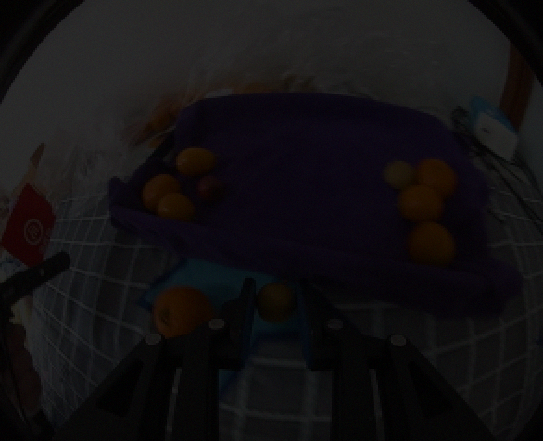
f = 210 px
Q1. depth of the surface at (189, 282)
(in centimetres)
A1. ~14.9 cm

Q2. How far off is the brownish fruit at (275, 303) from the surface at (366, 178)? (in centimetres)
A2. ~13.5 cm

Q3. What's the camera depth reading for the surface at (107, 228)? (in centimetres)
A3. ~19.3 cm

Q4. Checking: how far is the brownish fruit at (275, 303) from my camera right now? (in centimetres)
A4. ~10.5 cm

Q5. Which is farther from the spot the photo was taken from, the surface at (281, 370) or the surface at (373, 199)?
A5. the surface at (373, 199)

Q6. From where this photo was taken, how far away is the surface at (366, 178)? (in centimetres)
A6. ~17.1 cm

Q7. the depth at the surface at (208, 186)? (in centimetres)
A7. ~17.0 cm

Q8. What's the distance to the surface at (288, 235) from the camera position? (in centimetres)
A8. ~15.3 cm

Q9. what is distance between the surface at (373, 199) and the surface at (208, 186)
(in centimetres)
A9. ~13.9 cm

